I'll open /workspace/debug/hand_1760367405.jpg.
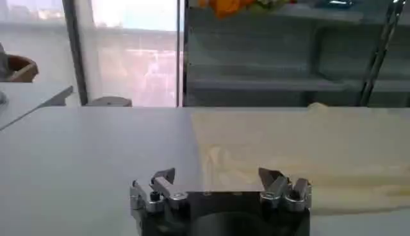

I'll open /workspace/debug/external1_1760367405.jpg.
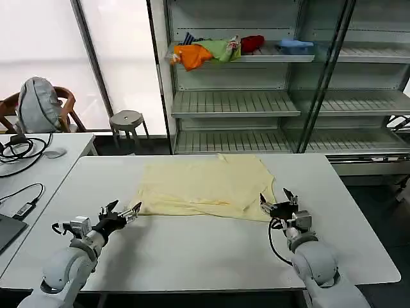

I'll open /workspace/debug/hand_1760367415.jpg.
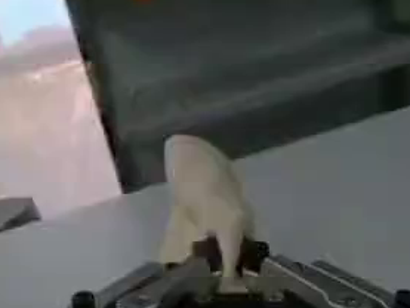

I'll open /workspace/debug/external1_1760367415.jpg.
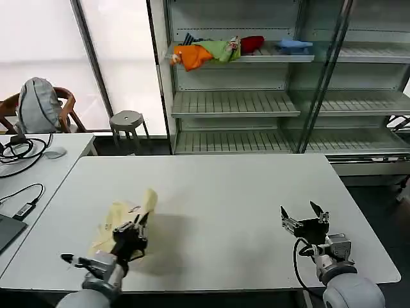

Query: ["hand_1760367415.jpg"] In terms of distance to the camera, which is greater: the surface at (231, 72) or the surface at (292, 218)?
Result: surface at (231, 72)
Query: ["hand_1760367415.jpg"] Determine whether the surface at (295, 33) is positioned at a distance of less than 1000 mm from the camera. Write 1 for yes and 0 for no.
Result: 0
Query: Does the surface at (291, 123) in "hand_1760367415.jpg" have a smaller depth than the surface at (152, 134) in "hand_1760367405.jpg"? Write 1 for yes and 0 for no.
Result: 0
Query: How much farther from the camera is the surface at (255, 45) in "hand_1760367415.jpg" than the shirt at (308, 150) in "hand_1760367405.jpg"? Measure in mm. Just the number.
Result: 1171
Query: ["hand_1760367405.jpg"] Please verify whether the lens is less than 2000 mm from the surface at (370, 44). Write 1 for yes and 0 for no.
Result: 1
